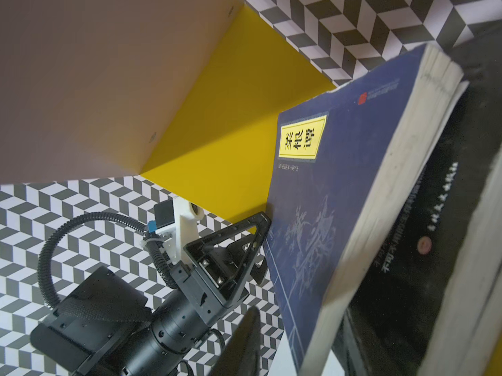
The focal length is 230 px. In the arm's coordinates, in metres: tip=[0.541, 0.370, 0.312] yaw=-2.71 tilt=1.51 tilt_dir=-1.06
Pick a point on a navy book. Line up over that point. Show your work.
Navy book: pixel (356, 138)
Going straight down, the gripper lands at: (294, 315)
Gap right in the image ≈ 0.063 m
Gap up in the image ≈ 0.036 m
Image right, in the arm's axes = (cos(yaw), sin(yaw)) = (cos(-2.71), sin(-2.71)) = (-0.908, -0.418)
Image up, in the arm's axes = (-sin(yaw), cos(yaw)) = (0.418, -0.908)
Move = gap right × image right + gap up × image up = 0.063 × (-0.908, -0.418) + 0.036 × (0.418, -0.908) = (-0.042, -0.059) m
New position = tip + move = (0.541, 0.370) + (-0.042, -0.059) = (0.499, 0.311) m
Length of the move = √((-0.042)² + (-0.059)²) = 0.072 m
Already lined up (within 0.02 m)? 0.072 ≥ 0.02, so no
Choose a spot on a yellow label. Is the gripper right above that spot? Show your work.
Yellow label: pixel (301, 135)
Going straight down, the gripper lands at: (294, 315)
Gap right in the image ≈ 0.031 m
Gap up in the image ≈ 0.109 m
Image right, in the arm's axes = (cos(yaw), sin(yaw)) = (cos(-2.71), sin(-2.71)) = (-0.908, -0.418)
Image up, in the arm's axes = (-sin(yaw), cos(yaw)) = (0.418, -0.908)
Move = gap right × image right + gap up × image up = 0.031 × (-0.908, -0.418) + 0.109 × (0.418, -0.908) = (0.017, -0.112) m
New position = tip + move = (0.541, 0.370) + (0.017, -0.112) = (0.558, 0.258) m
Length of the move = √(0.017² + (-0.112)²) = 0.113 m
Lined up (within 0.02 m)? 0.113 ≥ 0.02, so no
